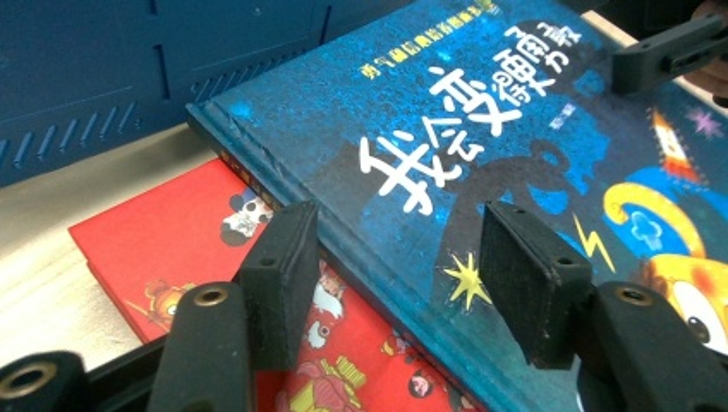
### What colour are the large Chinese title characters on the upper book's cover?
White

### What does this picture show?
A blue children's book with a Chinese title lies on top of a red illustrated book on a light wooden surface, with black gripper fingers in front and a blue plastic bin behind.

### Which is the closer of the two, the blue cover at (479, 129) or the red book at (162, 249)? Tell me briefly.
Looks like the red book.

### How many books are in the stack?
Two

